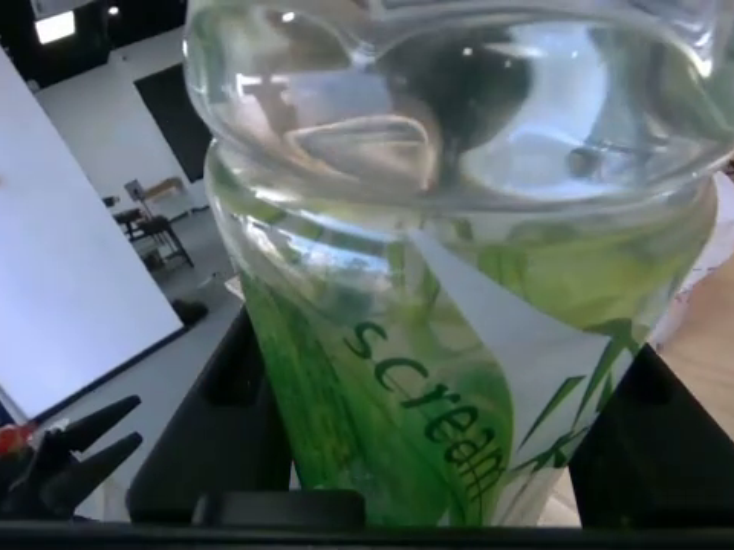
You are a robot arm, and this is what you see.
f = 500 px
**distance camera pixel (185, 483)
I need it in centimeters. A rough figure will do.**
Approx. 7 cm.

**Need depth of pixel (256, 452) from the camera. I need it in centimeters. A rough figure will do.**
Approx. 7 cm.

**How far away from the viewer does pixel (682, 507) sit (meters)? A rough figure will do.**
Approx. 0.06 m.

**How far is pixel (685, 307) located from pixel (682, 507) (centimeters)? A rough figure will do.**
Approx. 35 cm.

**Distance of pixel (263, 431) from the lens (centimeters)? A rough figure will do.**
Approx. 8 cm.

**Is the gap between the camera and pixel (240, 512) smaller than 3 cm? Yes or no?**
No.

